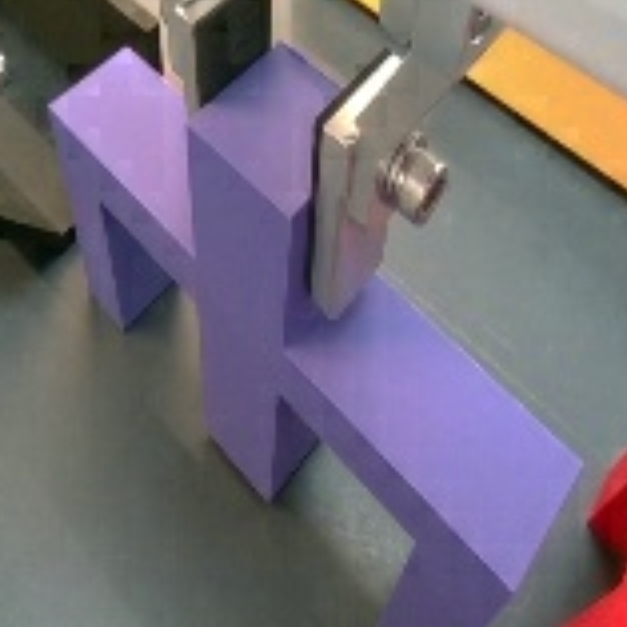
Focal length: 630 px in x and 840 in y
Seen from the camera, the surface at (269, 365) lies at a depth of 6.4 inches.
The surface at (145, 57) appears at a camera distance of 9.2 inches.
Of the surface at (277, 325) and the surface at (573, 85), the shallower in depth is the surface at (277, 325).
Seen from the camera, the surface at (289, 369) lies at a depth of 6.1 inches.
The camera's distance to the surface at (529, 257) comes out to 10.5 inches.
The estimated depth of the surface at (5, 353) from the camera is 8.4 inches.
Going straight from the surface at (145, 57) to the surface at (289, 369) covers 5.0 inches.
